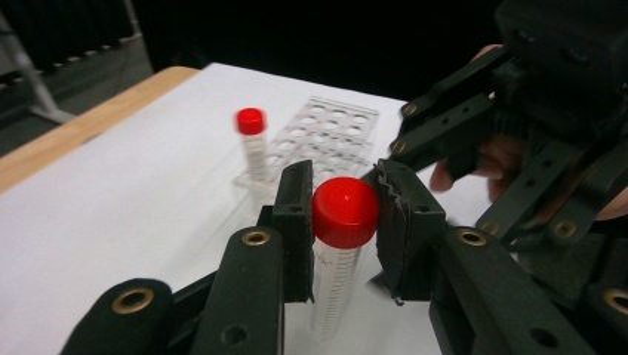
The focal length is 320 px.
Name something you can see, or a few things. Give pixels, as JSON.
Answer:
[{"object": "clear graduated tube", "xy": [338, 272]}]

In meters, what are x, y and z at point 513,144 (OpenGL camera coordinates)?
(0.106, 0.018, -0.168)

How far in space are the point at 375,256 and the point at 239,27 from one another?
3.694 feet

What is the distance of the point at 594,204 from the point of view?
112 mm

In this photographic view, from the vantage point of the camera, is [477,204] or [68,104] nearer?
[477,204]

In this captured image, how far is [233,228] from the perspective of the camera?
0.309 m

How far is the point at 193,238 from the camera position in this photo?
11.74 inches

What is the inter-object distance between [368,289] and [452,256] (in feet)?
0.707

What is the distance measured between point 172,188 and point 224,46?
43.37 inches

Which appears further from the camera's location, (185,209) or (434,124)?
(185,209)

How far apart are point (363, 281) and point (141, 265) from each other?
19.1cm

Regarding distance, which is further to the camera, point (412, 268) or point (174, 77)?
point (174, 77)

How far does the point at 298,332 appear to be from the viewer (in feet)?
0.781

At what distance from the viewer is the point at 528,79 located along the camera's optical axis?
14.5 cm

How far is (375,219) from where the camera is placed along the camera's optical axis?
0.299ft

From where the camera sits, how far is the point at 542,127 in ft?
0.449

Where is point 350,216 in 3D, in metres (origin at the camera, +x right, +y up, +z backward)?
(0.010, -0.011, -0.089)

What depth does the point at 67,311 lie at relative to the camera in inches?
9.57
